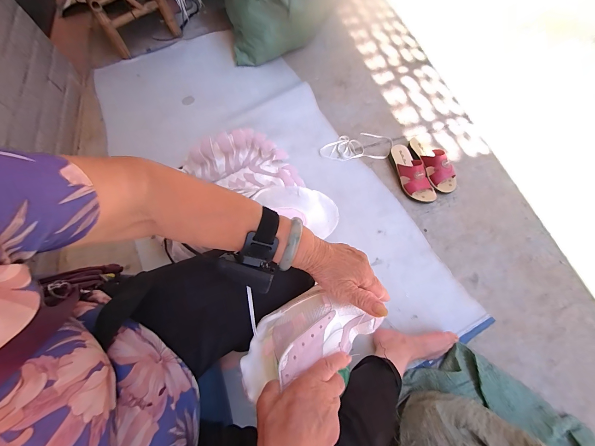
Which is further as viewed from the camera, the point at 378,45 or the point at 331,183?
the point at 378,45

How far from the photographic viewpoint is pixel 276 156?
783 millimetres

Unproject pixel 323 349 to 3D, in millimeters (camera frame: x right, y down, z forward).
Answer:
(33, 155, 323)

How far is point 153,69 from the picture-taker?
3.648 feet

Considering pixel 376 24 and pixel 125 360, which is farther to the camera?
pixel 376 24

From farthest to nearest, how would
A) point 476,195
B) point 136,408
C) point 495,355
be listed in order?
point 476,195 → point 495,355 → point 136,408

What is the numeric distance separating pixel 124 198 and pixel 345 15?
4.137ft

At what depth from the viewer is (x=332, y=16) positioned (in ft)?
3.515

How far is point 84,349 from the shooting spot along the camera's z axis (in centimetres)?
21.7

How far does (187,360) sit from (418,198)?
760 millimetres

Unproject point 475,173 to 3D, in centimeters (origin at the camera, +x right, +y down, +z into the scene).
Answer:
(60.2, -16.8, 88.8)

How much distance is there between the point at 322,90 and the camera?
1.082 m

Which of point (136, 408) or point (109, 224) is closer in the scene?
point (109, 224)

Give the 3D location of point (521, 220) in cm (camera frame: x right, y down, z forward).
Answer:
(70.0, -0.9, 82.0)

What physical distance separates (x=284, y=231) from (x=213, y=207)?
0.080m

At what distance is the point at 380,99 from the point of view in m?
1.043

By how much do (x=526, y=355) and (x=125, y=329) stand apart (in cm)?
90.7

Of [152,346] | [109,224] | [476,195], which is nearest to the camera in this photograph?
[109,224]

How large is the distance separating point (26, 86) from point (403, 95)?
1291 millimetres

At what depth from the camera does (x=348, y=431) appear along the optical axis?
379 millimetres

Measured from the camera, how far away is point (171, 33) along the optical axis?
46.92 inches

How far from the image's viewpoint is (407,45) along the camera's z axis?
114.8cm

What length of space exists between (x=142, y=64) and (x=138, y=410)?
132.2 cm
